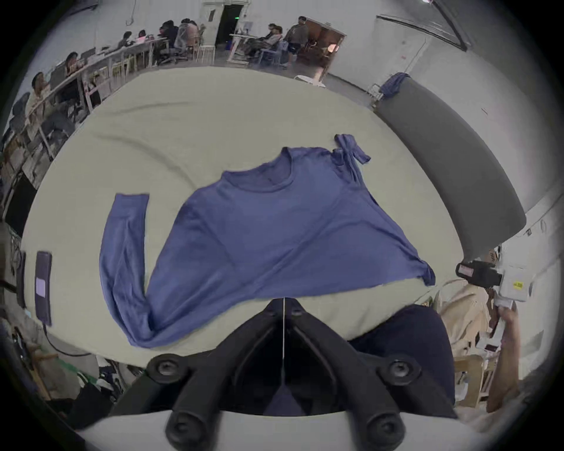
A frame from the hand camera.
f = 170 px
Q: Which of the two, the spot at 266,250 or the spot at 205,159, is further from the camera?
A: the spot at 205,159
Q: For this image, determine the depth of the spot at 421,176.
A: 31.0 in
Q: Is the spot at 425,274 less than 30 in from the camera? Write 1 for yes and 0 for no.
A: 1
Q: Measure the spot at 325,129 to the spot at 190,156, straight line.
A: 20.5 in
